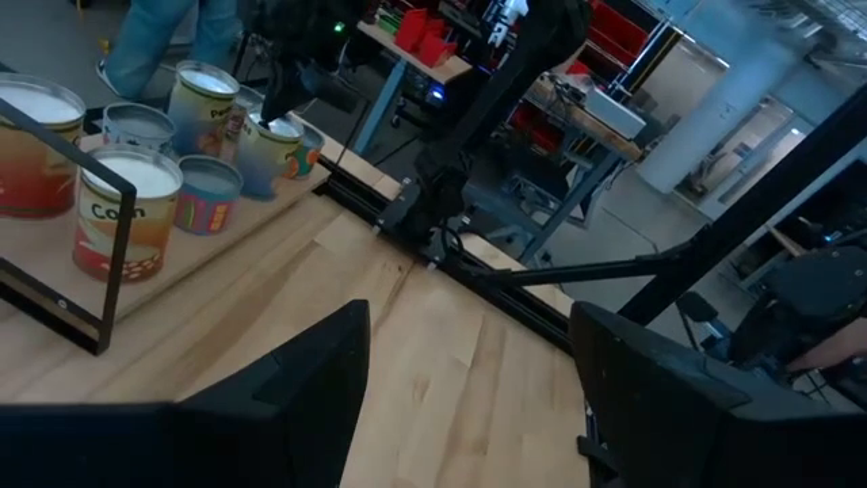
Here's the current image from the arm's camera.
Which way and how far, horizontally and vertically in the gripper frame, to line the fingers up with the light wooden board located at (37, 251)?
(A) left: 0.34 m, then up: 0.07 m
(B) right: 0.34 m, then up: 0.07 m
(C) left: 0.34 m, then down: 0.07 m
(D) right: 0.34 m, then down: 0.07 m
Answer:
C
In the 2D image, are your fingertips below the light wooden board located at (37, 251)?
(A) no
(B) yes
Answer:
B
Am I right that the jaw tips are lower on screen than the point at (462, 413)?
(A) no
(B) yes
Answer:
A
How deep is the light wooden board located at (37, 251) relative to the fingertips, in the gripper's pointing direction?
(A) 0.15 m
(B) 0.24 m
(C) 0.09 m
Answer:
B
